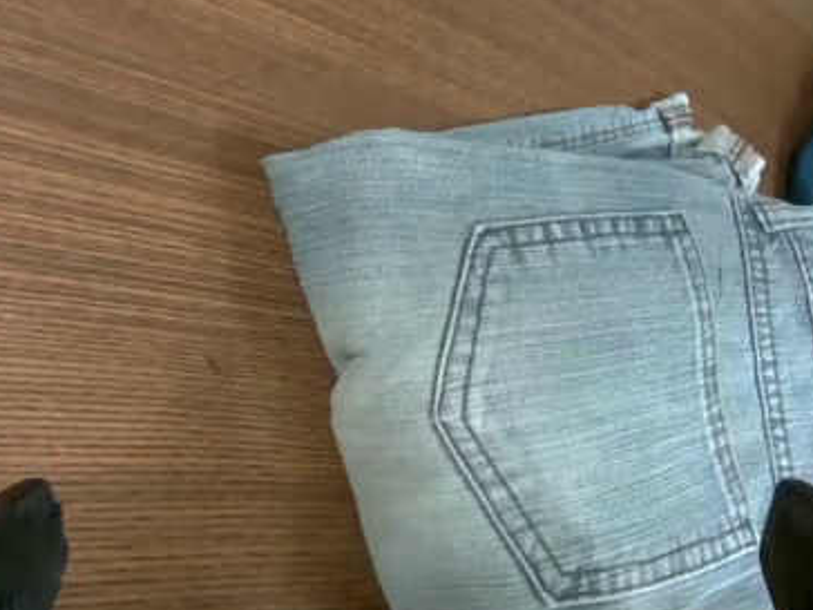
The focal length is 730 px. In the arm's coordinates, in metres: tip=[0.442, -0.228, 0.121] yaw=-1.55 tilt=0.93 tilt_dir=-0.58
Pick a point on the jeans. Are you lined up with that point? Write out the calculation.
Jeans: pixel (599, 318)
Going straight down, the gripper lands at: (123, 484)
Gap right in the image ≈ 0.144 m
Gap up in the image ≈ 0.056 m
Image right, in the arm's axes = (cos(yaw), sin(yaw)) = (cos(-1.55), sin(-1.55)) = (0.021, -1.000)
Image up, in the arm's axes = (-sin(yaw), cos(yaw)) = (1.000, 0.021)
Move = gap right × image right + gap up × image up = 0.144 × (0.021, -1.000) + 0.056 × (1.000, 0.021) = (0.059, -0.143) m
Goal = tip + move = (0.442, -0.228) + (0.059, -0.143) = (0.501, -0.371) m
Distance to move = √(0.059² + (-0.143)²) = 0.155 m
Lined up (within 0.02 m)? 0.155 ≥ 0.02, so no
